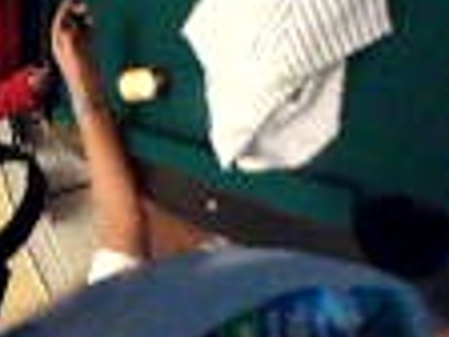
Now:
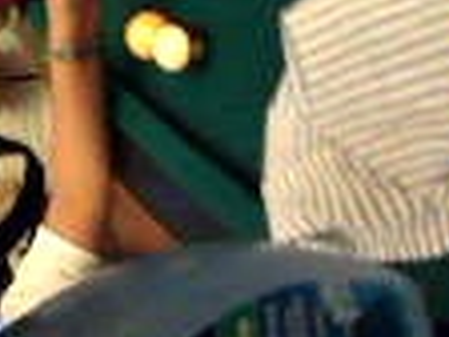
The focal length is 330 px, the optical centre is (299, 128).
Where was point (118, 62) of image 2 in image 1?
[121, 110]
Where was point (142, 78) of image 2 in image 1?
[139, 116]
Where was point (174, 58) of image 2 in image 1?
[148, 90]
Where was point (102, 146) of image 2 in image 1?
[126, 174]
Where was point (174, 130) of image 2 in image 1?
[163, 138]
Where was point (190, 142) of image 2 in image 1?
[174, 140]
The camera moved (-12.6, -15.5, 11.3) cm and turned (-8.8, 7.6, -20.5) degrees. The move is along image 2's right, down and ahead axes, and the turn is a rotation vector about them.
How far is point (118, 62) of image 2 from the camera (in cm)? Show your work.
Same point in image 1: (121, 110)
Lens distortion: too large to triangulate
Depth by eye ≈ 43.4 cm
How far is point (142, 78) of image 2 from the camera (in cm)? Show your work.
Same point in image 1: (139, 116)
Lens distortion: too large to triangulate
Depth by eye ≈ 40.9 cm
